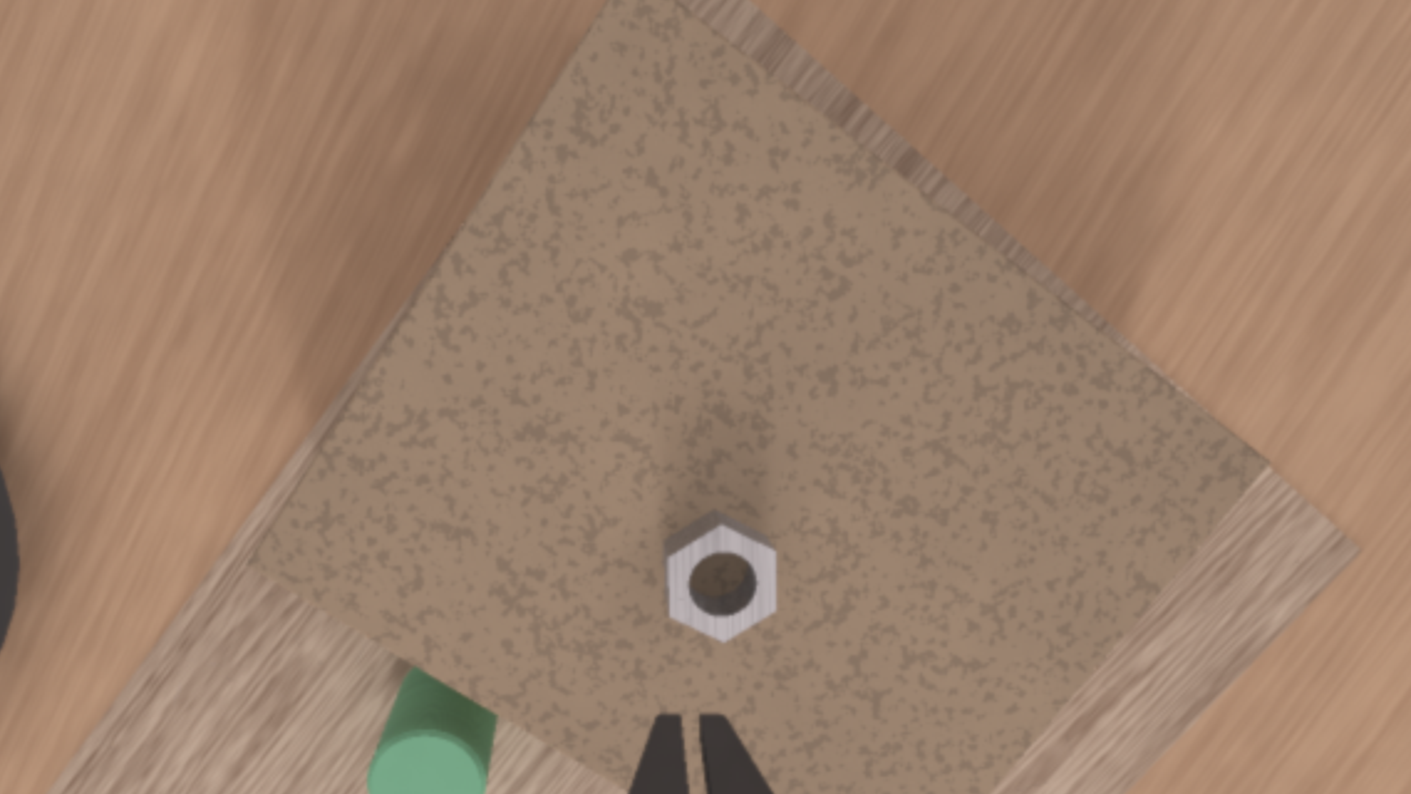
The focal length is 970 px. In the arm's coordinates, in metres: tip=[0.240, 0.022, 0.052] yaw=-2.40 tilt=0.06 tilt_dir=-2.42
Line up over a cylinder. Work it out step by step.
Cylinder: pixel (432, 758)
Where the gripper would land: (656, 578)
Gap right in the image: about -0.062 m
Gap up in the image: about -0.060 m
Image right, in the arm's axes = (cos(yaw), sin(yaw)) = (cos(-2.40), sin(-2.40)) = (-0.737, -0.675)
Image up, in the arm's axes = (-sin(yaw), cos(yaw)) = (0.675, -0.737)
Move = gap right * image right + gap up * image up = -0.062 * (-0.737, -0.675) + (-0.060) * (0.675, -0.737) = (0.005, 0.086) m
New position = tip + move = (0.240, 0.022) + (0.005, 0.086) = (0.245, 0.108) m
Length of the move = sqrt(0.005^2 + 0.086^2) = 0.086 m
Lined up before the move (within 0.02 m)? 0.086 >= 0.02, so no
